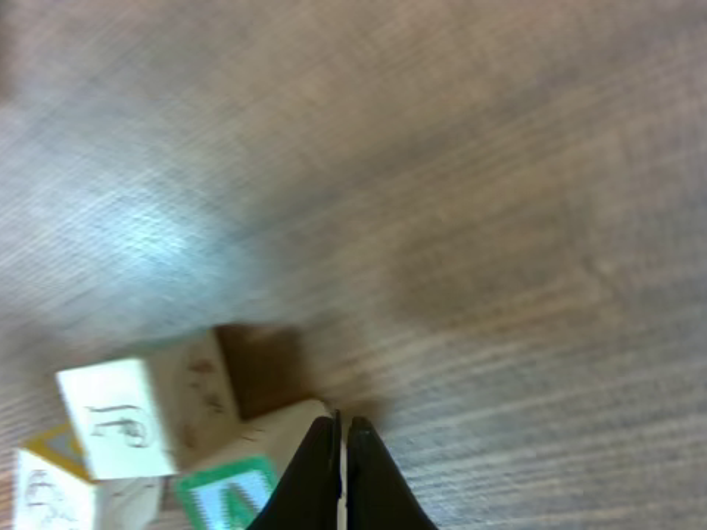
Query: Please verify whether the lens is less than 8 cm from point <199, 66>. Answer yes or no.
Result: No
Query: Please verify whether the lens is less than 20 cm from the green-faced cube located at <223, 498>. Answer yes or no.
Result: Yes
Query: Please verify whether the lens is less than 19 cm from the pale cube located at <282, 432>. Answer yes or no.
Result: Yes
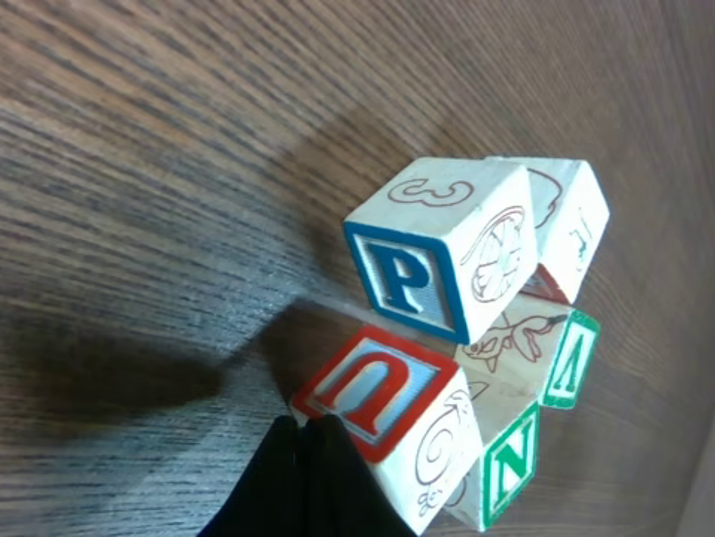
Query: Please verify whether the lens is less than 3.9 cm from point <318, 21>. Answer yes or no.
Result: No
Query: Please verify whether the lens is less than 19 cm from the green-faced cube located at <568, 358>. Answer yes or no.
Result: Yes
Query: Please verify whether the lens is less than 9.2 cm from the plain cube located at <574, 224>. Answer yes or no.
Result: No
